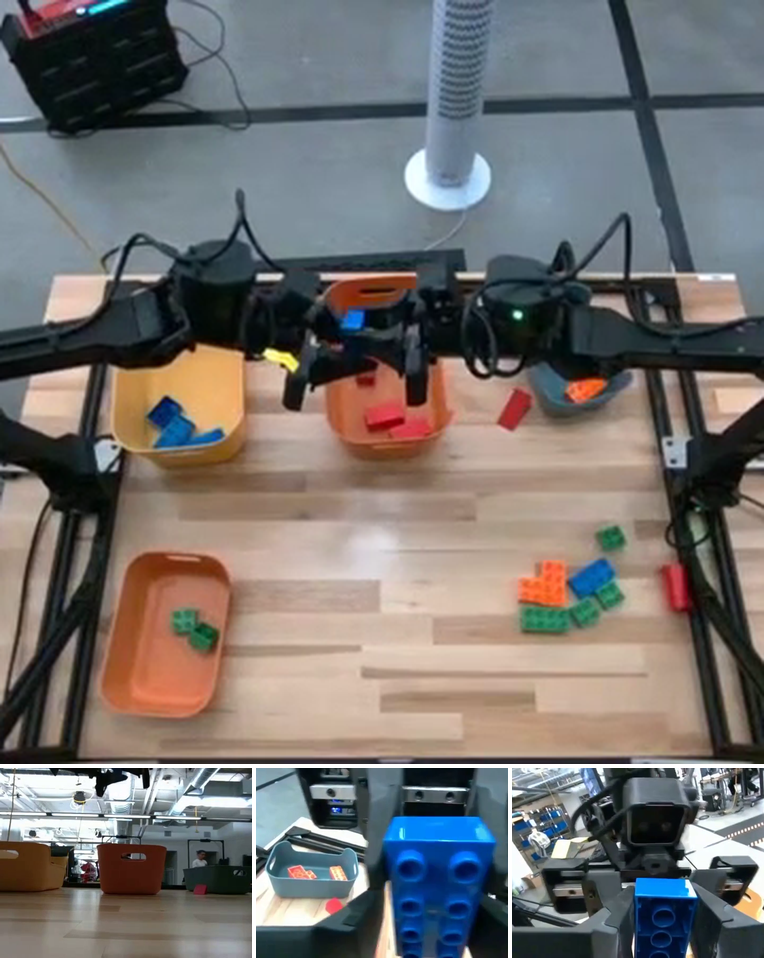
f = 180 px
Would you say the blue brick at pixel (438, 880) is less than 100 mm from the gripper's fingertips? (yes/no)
yes

